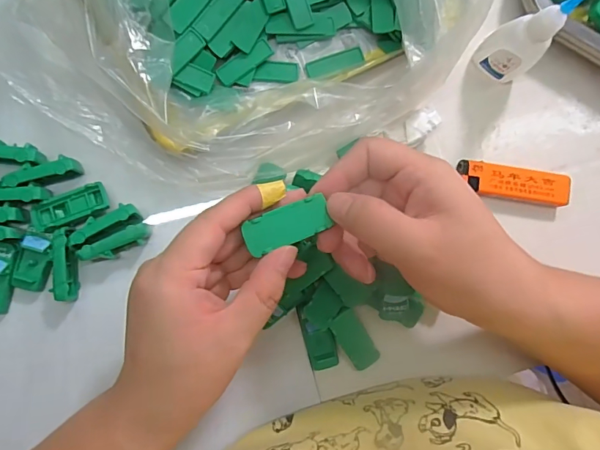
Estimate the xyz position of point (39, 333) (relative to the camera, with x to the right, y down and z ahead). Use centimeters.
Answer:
(-17.2, 7.2, 27.5)

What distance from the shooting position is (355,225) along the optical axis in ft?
0.674

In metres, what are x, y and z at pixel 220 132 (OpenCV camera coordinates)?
(-0.050, -0.058, 0.265)

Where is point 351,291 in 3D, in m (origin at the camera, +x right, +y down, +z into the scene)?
(0.034, 0.044, 0.280)

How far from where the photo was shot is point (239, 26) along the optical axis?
0.285m

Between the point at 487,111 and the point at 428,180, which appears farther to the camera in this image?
the point at 487,111

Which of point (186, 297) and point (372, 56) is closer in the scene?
point (186, 297)

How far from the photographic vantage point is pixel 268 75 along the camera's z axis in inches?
11.66

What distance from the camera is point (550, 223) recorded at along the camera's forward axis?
320mm

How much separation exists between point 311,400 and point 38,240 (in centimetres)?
21.1

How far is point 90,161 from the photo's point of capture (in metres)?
0.283

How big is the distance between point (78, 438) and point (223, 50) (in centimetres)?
24.2

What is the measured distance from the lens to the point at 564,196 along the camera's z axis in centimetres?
30.8

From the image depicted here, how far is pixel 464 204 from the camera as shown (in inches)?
8.12

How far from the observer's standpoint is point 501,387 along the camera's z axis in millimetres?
270

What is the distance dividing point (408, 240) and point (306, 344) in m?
0.131

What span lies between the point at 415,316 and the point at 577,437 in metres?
0.105

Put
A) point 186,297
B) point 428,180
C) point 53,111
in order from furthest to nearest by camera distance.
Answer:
point 53,111 > point 428,180 > point 186,297

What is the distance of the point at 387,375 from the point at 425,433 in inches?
2.37

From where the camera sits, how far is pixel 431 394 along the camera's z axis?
26.7cm

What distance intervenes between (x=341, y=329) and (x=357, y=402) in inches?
1.84

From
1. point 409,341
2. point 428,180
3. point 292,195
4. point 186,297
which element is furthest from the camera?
point 409,341
